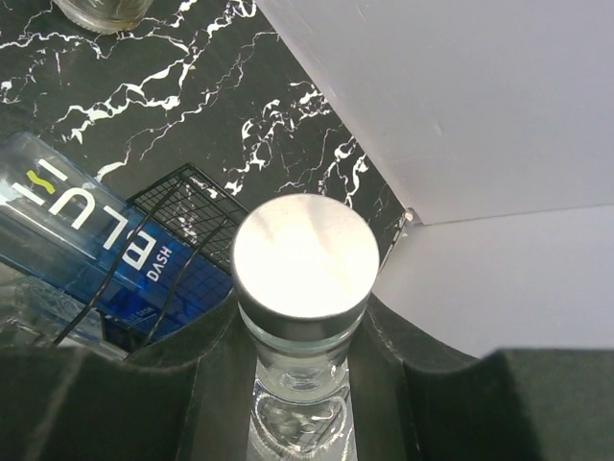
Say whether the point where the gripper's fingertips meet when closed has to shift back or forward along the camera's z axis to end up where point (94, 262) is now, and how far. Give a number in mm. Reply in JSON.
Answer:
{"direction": "forward", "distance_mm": 102}

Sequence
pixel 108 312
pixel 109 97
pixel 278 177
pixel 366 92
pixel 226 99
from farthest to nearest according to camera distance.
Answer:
pixel 366 92, pixel 278 177, pixel 226 99, pixel 109 97, pixel 108 312

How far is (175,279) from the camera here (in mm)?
260

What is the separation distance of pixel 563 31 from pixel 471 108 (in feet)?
0.38

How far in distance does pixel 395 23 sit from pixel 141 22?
0.879ft

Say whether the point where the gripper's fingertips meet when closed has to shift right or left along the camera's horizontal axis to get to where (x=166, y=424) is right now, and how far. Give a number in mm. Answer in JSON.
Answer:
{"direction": "left", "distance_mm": 19}

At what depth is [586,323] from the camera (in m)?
0.37

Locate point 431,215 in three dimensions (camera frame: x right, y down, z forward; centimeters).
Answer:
(20.6, -3.1, 62.6)

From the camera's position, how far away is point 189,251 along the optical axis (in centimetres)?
30.6

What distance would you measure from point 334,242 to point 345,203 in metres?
0.44

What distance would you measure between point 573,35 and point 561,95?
0.204 feet

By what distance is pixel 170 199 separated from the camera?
369 millimetres

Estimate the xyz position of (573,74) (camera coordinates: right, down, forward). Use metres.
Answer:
(0.266, -0.160, 0.372)

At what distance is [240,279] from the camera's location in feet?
0.28

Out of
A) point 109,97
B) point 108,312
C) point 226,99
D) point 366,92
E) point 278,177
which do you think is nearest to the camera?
point 108,312

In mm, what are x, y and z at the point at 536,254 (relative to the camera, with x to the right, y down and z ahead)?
(286, 26, 465)

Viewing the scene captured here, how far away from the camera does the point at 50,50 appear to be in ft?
1.03

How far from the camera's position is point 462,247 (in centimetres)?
55.4

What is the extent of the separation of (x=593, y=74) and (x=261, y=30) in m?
0.36

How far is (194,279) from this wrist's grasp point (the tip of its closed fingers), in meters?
0.19

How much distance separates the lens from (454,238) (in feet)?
1.90

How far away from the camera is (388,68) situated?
1.518 ft

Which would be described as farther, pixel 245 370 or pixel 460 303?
pixel 460 303

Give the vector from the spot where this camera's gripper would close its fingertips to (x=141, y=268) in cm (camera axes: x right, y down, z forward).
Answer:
(-11.8, 0.5, 12.1)

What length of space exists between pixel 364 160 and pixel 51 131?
15.54 inches

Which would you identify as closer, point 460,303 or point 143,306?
point 143,306
